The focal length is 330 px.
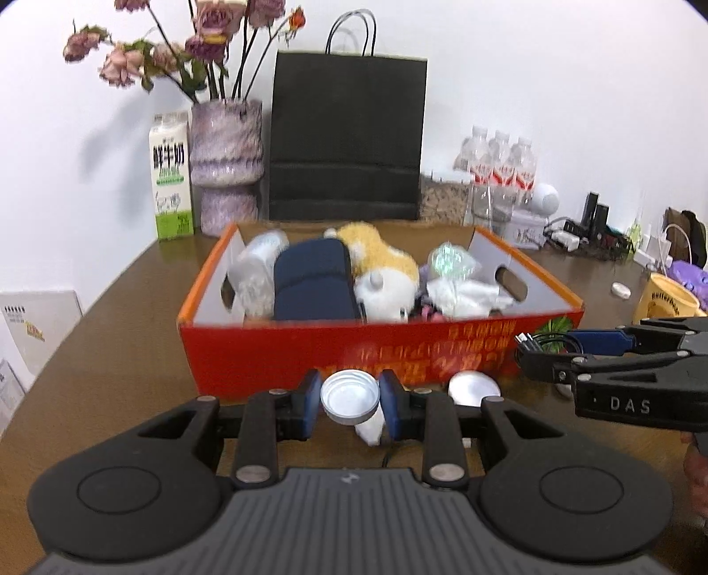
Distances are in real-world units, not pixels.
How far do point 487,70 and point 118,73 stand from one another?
2.247 ft

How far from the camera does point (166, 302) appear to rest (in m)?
0.349

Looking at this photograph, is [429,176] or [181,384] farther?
[429,176]

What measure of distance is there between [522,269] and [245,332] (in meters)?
0.296

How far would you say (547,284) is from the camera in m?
0.292

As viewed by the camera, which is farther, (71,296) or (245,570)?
(71,296)

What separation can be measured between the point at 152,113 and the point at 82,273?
0.441 m

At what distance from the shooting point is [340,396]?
12.6 cm

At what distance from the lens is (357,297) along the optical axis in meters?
0.278

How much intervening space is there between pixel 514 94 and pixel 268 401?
78.2 centimetres

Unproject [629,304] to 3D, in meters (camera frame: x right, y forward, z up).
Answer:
(0.471, 0.411, -0.014)

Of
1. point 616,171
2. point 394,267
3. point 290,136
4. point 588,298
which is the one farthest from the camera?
point 616,171

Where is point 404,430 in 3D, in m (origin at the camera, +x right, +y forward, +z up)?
(0.016, 0.095, -0.041)

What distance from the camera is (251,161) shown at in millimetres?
501

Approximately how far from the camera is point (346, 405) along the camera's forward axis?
12.4 cm

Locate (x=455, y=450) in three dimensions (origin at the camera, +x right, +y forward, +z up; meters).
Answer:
(0.024, 0.067, -0.035)

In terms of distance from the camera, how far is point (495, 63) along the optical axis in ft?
1.748

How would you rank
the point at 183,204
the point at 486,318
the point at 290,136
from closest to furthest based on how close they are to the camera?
1. the point at 486,318
2. the point at 290,136
3. the point at 183,204

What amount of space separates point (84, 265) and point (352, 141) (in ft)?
2.319

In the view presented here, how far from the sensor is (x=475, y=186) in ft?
1.884

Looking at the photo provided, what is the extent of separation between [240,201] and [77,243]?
0.487 metres

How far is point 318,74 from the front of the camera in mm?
445

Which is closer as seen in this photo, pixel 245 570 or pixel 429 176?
pixel 245 570
